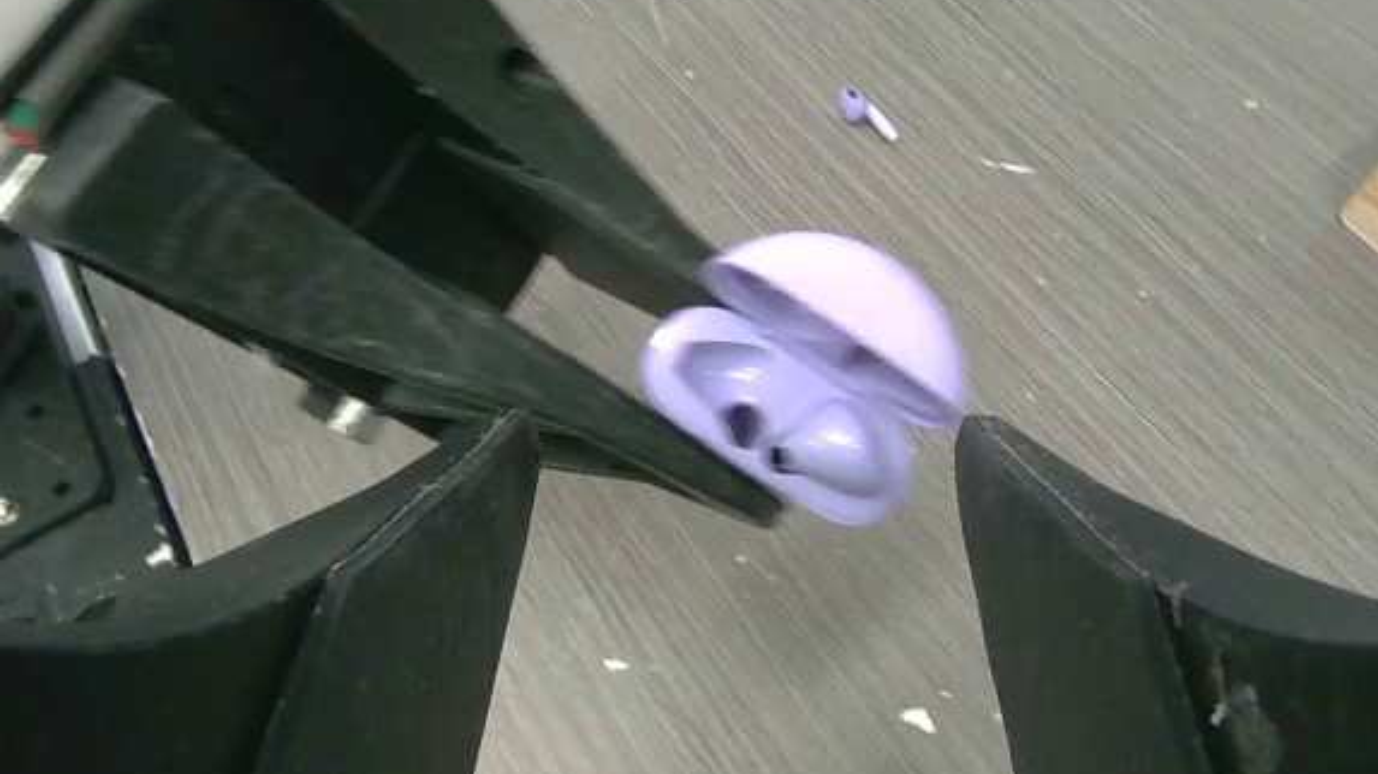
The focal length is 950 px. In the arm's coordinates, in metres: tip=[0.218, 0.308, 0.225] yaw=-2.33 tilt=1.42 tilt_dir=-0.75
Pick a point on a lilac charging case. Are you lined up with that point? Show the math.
Lilac charging case: pixel (806, 378)
Going straight down, the gripper lands at: (744, 446)
Error right in the image ≈ 0.011 m
Error up in the image ≈ 0.010 m
Image right, in the arm's axes = (cos(yaw), sin(yaw)) = (cos(-2.33), sin(-2.33)) = (-0.688, -0.725)
Image up, in the arm's axes = (-sin(yaw), cos(yaw)) = (0.725, -0.688)
Move = error right * image right + error up * image up = 0.011 * (-0.688, -0.725) + 0.010 * (0.725, -0.688) = (0.000, -0.015) m
New position = tip + move = (0.218, 0.308) + (0.000, -0.015) = (0.218, 0.293) m
Length of the move = sqrt(0.000^2 + (-0.015)^2) = 0.015 m
Lined up (within 0.02 m)? 0.015 < 0.02, so yes
